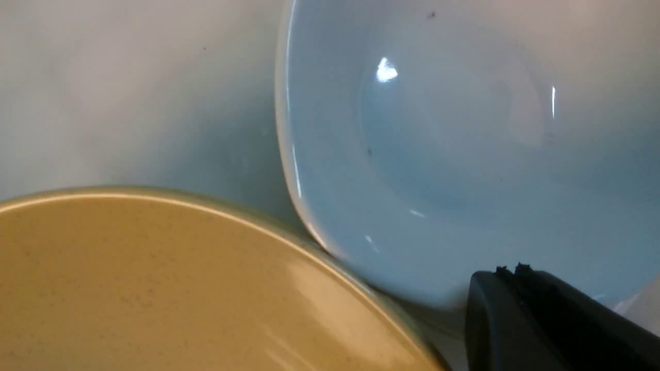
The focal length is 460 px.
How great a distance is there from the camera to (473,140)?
0.178 meters

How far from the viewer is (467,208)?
172 millimetres

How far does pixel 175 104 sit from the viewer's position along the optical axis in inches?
8.34

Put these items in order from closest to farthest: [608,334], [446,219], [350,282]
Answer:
[608,334]
[350,282]
[446,219]

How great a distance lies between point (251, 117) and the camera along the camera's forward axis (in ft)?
0.680

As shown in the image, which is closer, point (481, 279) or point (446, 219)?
point (481, 279)

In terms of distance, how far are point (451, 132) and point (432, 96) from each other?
0.016 metres

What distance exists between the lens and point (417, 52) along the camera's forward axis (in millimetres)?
179

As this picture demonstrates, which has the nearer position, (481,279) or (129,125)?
(481,279)

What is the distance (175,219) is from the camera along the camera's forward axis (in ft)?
0.411

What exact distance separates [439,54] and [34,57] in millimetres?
186

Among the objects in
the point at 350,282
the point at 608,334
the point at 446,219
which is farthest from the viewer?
the point at 446,219

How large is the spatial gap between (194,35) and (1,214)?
0.401 ft

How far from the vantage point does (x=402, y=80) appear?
18.0cm

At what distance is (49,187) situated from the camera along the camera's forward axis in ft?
0.701

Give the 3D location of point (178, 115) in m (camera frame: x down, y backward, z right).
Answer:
(-0.034, -0.211, -0.069)

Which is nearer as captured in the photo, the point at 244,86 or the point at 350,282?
the point at 350,282

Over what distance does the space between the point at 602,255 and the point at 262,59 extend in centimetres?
15.4

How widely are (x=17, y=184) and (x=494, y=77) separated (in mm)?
213

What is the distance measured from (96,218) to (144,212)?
0.044 feet

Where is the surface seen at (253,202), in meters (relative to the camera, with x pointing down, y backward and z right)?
(0.005, -0.204, -0.034)

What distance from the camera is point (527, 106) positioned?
17.6 centimetres

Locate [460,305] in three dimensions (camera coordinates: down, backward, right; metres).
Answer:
(0.034, -0.139, 0.038)
